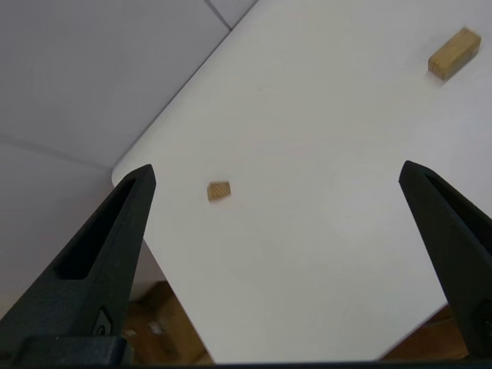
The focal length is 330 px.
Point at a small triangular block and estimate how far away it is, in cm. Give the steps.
Pixel: (219, 190)
Edges: (206, 192), (231, 190)
Apparent span = sqrt((231 - 206)^2 + (192 - 190)^2) = 25 px
True span ≈ 4.6 cm
Distance from the camera = focal length * true span / apparent span = 330 * 4.6 / 25 = 60.7 cm
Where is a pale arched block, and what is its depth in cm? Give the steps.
Pixel: (454, 53)
Edges: (445, 43), (465, 64)
Apparent span = sqrt((465 - 445)^2 + (64 - 43)^2) = 29 px
True span ≈ 4.2 cm
Distance from the camera = focal length * true span / apparent span = 330 * 4.2 / 29 = 47.8 cm
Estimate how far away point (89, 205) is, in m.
0.788
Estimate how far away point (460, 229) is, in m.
0.089
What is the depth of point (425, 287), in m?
0.434
